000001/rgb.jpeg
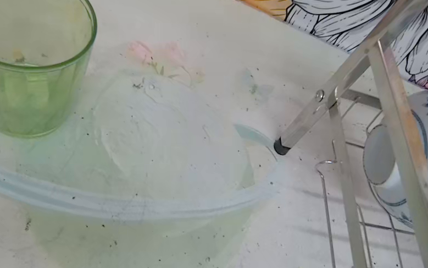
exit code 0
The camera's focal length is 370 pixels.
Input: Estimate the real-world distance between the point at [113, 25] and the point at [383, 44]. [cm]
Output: 25.1
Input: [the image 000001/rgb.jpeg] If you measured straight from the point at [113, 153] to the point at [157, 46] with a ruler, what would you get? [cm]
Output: 12.9
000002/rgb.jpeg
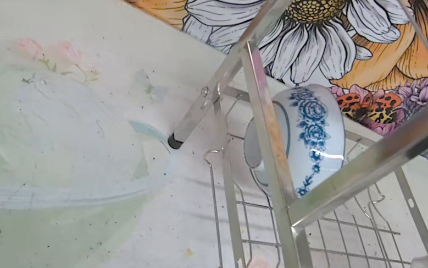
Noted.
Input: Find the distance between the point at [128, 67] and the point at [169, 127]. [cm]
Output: 8.5
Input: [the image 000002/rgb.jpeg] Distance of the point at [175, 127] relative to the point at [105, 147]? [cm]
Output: 9.1
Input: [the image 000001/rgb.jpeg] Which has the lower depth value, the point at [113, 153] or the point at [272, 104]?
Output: point at [113, 153]
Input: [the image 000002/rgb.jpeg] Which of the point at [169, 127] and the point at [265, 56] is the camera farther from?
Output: point at [265, 56]
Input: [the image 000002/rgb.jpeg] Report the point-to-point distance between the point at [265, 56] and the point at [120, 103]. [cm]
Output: 30.0
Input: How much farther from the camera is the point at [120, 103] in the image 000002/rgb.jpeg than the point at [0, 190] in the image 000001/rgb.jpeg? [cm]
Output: 14.3
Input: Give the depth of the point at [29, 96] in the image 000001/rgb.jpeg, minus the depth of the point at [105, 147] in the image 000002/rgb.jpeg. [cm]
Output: -12.9
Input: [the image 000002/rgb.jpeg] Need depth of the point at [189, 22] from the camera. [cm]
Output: 56.8
